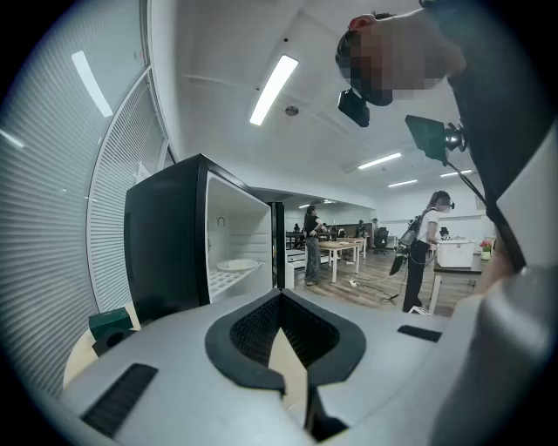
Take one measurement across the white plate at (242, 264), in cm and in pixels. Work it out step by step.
Physical span ~ 14.4 cm
Edge pixels: (217, 265), (256, 265)
Span in pixels = 256 - 217 = 39 px
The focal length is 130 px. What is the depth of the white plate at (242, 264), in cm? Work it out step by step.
Distance = focal length * physical span / span in pixels = 130 * 14.4 / 39 = 48.0 cm
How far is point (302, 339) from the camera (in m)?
0.07
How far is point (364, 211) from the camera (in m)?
5.34
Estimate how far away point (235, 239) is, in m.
0.58
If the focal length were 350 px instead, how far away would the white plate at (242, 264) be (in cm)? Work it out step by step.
Distance = focal length * physical span / span in pixels = 350 * 14.4 / 39 = 129.2 cm
